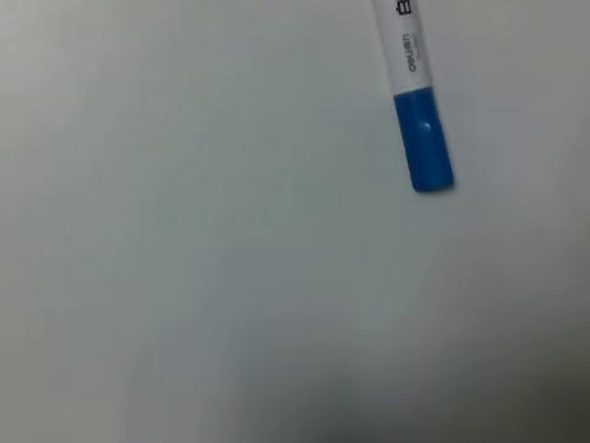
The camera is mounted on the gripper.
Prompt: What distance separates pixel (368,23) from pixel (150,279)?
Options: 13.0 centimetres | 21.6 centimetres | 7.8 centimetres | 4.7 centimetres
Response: 13.0 centimetres

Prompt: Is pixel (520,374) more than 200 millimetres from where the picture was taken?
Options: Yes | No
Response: Yes

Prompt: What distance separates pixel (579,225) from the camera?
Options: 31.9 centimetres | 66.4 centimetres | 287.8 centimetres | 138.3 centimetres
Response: 31.9 centimetres

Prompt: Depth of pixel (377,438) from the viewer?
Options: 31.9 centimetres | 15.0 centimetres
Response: 31.9 centimetres

